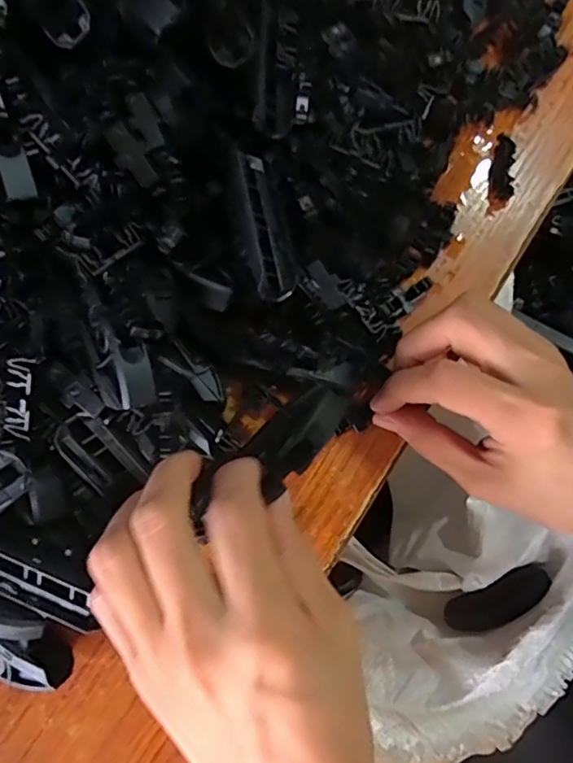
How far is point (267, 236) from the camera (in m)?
0.245
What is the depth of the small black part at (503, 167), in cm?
29.2
